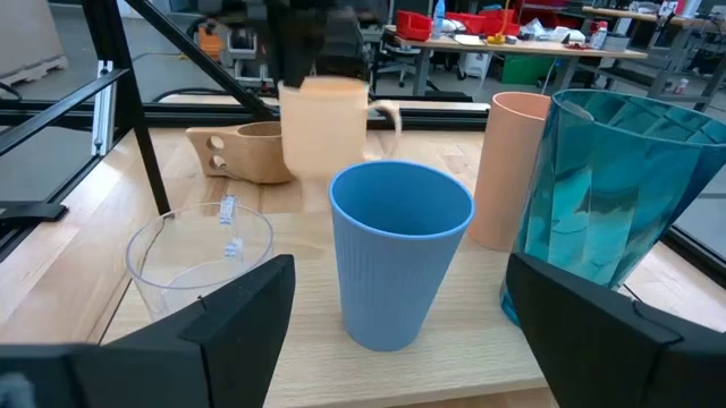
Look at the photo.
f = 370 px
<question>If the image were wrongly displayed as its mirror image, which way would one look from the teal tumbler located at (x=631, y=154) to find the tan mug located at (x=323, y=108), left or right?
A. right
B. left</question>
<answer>A.</answer>
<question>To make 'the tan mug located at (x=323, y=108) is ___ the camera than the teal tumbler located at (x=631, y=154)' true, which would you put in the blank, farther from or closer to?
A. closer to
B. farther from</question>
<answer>B.</answer>
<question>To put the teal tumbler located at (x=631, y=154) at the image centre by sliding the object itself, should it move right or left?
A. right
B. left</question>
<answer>B.</answer>
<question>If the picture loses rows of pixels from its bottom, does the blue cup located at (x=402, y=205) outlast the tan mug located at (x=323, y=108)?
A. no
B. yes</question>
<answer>A.</answer>
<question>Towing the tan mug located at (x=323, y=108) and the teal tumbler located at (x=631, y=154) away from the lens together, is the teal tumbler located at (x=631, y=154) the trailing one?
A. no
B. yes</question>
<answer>B.</answer>
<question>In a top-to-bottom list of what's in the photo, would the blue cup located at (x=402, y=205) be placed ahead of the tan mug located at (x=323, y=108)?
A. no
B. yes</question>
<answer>A.</answer>
